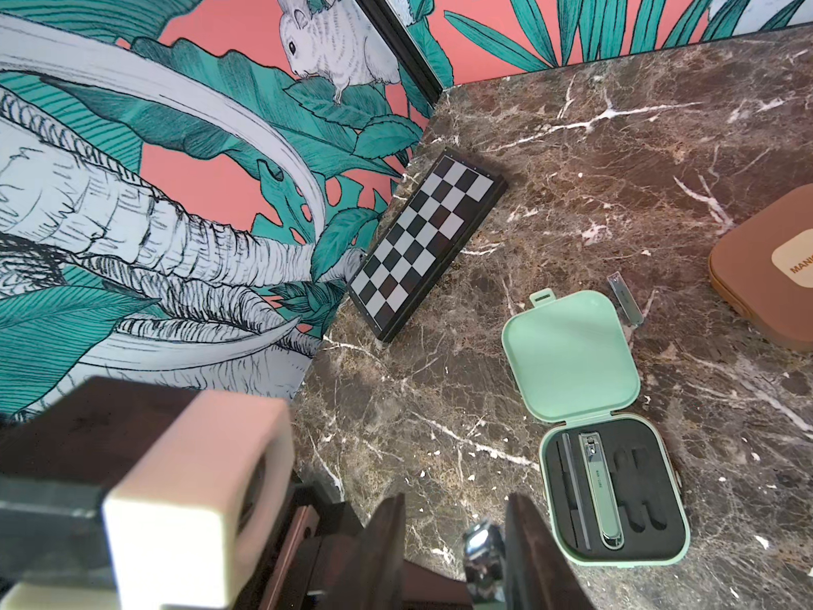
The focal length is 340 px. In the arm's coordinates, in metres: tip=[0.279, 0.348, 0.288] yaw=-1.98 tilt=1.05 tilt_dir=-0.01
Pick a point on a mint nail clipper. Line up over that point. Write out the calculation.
Mint nail clipper: pixel (602, 486)
Where the gripper would land: (630, 501)
Error right in the image: about -0.019 m
Error up in the image: about 0.011 m
Image right, in the arm's axes = (cos(yaw), sin(yaw)) = (cos(-1.98), sin(-1.98)) = (-0.398, -0.917)
Image up, in the arm's axes = (-sin(yaw), cos(yaw)) = (0.917, -0.398)
Move = error right * image right + error up * image up = -0.019 * (-0.398, -0.917) + 0.011 * (0.917, -0.398) = (0.018, 0.013) m
Goal = tip + move = (0.279, 0.348) + (0.018, 0.013) = (0.297, 0.361) m
Distance to move = sqrt(0.018^2 + 0.013^2) = 0.022 m
Lined up to begin with (within 0.02 m)? 0.022 >= 0.02, so no
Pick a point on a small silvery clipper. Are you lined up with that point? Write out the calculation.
Small silvery clipper: pixel (625, 299)
Where the gripper would land: (630, 501)
Error right in the image: about 0.031 m
Error up in the image: about 0.173 m
Image right, in the arm's axes = (cos(yaw), sin(yaw)) = (cos(-1.98), sin(-1.98)) = (-0.398, -0.917)
Image up, in the arm's axes = (-sin(yaw), cos(yaw)) = (0.917, -0.398)
Move = error right * image right + error up * image up = 0.031 * (-0.398, -0.917) + 0.173 * (0.917, -0.398) = (0.146, -0.097) m
Goal = tip + move = (0.279, 0.348) + (0.146, -0.097) = (0.425, 0.251) m
Distance to move = sqrt(0.146^2 + (-0.097)^2) = 0.175 m
Lined up (within 0.02 m)? 0.175 >= 0.02, so no
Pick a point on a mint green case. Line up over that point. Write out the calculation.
Mint green case: pixel (570, 354)
Where the gripper would land: (630, 501)
Error right in the image: about -0.020 m
Error up in the image: about 0.113 m
Image right, in the arm's axes = (cos(yaw), sin(yaw)) = (cos(-1.98), sin(-1.98)) = (-0.398, -0.917)
Image up, in the arm's axes = (-sin(yaw), cos(yaw)) = (0.917, -0.398)
Move = error right * image right + error up * image up = -0.020 * (-0.398, -0.917) + 0.113 * (0.917, -0.398) = (0.112, -0.027) m
Goal = tip + move = (0.279, 0.348) + (0.112, -0.027) = (0.391, 0.321) m
Distance to move = sqrt(0.112^2 + (-0.027)^2) = 0.115 m
Lined up to begin with (within 0.02 m)? 0.115 >= 0.02, so no
